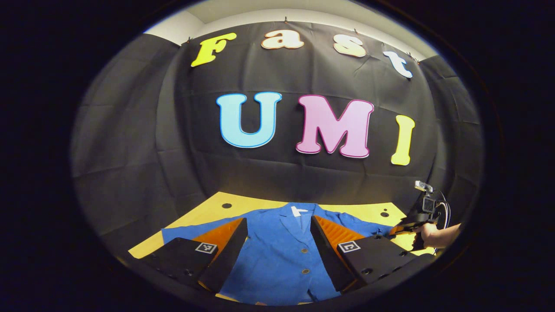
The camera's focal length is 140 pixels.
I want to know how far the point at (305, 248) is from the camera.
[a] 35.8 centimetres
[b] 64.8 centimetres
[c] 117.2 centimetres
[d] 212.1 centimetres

a

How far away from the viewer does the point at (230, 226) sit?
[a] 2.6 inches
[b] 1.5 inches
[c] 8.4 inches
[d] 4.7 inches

d

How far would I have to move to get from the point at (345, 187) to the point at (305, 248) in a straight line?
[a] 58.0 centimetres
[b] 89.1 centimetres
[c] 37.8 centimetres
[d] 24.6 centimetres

c

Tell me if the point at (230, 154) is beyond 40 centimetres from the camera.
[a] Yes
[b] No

a

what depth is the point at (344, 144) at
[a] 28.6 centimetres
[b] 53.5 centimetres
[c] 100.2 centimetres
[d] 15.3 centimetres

b

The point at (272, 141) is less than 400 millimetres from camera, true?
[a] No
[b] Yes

a

